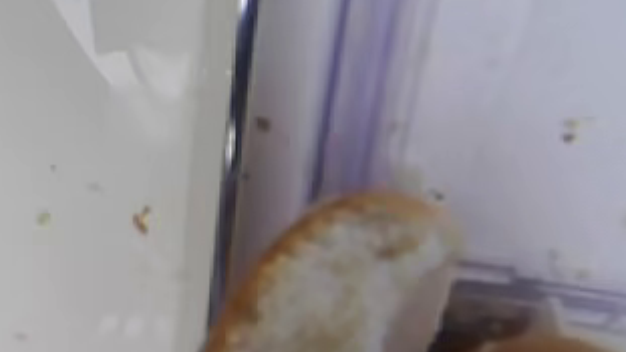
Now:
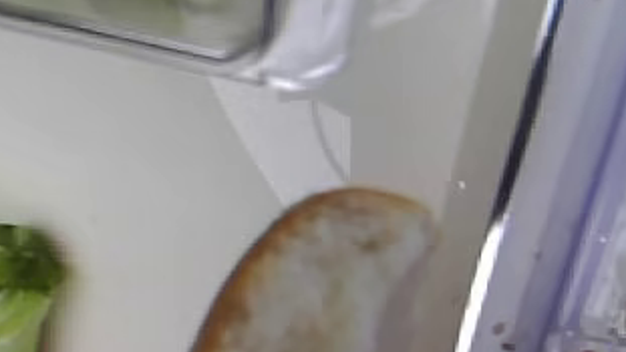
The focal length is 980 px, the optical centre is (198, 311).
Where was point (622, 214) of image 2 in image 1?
[391, 113]
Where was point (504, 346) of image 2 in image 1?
hidden
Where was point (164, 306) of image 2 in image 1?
out of view
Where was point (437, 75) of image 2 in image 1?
out of view
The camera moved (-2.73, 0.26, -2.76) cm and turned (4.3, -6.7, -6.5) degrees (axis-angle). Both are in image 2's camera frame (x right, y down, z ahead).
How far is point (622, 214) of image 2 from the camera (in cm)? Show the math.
Match in image 1: (391, 113)
Lens distortion: small
Without the rotation = (391, 113) rotated by (-4.3, 6.7, 6.5) degrees = (528, 213)
Shift in x = 528 − 622 = -94 px
Pixels from centre = 528 − 198 = 330 px
Depth = (focal length × move right − pixels from centre × move ahead) / shift = (980 × (-2.73) − 330 × (-2.76)) / (-94) = (-2675.4 − (-910.8)) / (-94) = -1764.6 / (-94) = 18.8 cm
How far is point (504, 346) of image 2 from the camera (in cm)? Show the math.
Match in image 1: hidden, so can't triangulate
Depth ≈ 21.1 cm
